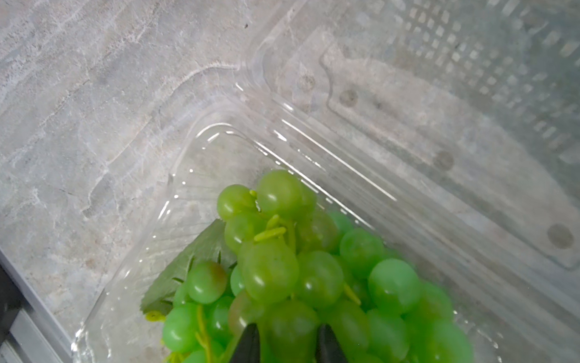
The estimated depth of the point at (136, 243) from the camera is 0.183 m.
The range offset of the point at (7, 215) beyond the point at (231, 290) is 0.101 m.
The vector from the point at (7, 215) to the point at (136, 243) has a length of 0.122 m.
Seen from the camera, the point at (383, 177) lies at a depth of 0.141 m.
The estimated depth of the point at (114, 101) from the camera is 0.194 m.
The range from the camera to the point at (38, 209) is 0.211 m.
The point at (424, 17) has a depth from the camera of 0.136 m.
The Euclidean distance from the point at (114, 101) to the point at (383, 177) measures 0.178 m.
